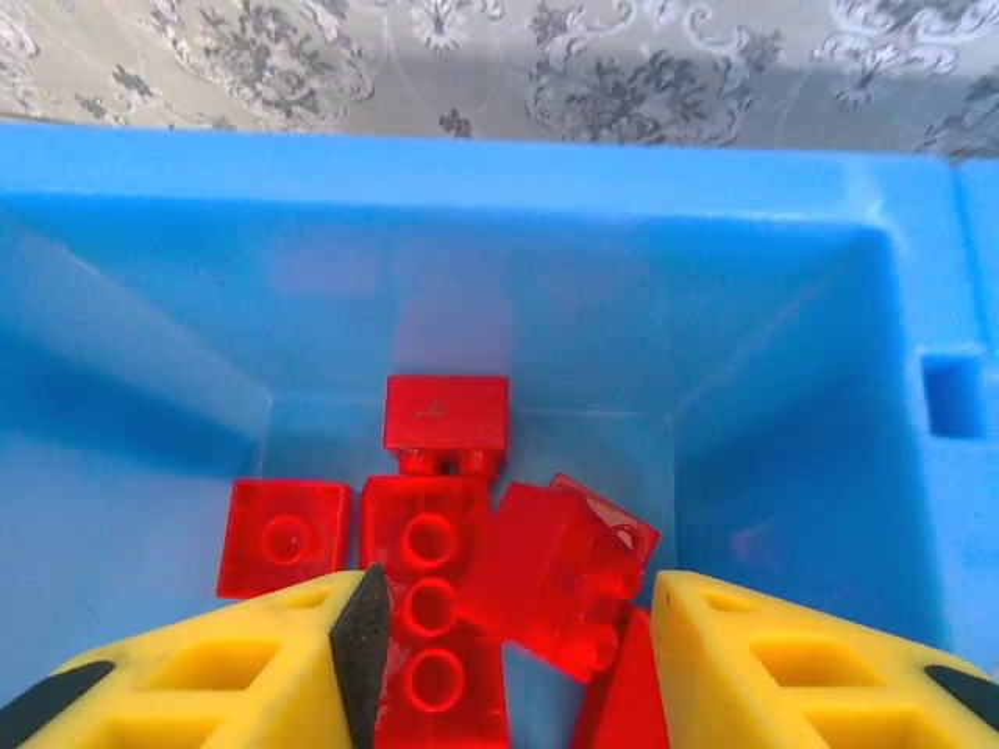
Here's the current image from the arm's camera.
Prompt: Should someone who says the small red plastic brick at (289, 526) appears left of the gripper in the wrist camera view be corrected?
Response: no

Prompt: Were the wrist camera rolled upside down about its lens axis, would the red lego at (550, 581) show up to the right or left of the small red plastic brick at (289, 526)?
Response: left

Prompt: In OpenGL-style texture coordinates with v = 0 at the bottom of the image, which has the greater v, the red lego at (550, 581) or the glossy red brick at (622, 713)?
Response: the red lego

